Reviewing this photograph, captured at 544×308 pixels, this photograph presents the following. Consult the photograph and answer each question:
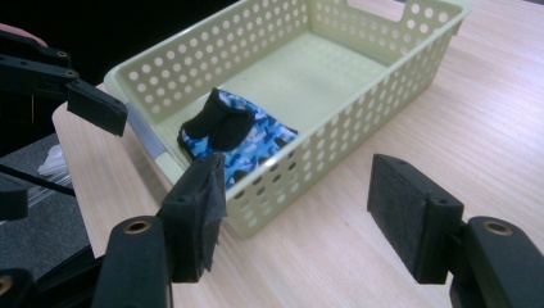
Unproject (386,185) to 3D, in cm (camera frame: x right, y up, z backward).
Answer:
(3.8, -1.1, -9.3)

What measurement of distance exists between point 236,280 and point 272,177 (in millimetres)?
89

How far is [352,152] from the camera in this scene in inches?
10.61

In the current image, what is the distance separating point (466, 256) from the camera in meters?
0.07

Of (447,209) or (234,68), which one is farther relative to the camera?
(234,68)

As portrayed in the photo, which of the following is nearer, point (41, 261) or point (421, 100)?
point (421, 100)

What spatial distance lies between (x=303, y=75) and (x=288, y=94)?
0.04 meters

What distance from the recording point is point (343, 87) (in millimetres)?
324

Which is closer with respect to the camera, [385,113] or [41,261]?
[385,113]

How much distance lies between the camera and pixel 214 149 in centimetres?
27.0

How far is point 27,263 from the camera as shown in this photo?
3.110 ft

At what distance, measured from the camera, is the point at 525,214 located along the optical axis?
210mm

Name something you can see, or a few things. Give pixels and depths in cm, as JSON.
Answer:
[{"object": "glove", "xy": [250, 137], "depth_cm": 26.6}]

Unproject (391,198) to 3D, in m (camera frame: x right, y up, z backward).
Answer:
(0.039, -0.014, -0.090)

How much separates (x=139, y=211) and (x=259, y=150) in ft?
0.43

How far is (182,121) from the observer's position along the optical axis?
13.21 inches

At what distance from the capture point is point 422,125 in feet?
0.90

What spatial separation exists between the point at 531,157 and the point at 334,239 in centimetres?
18.5
